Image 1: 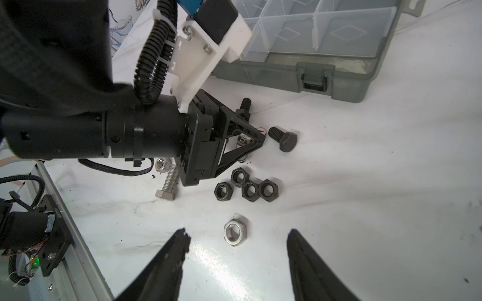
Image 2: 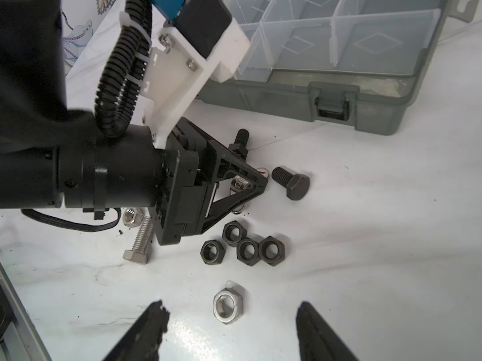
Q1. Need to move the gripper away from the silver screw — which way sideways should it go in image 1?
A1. Right

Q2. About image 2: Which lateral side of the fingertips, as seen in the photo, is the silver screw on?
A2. Left

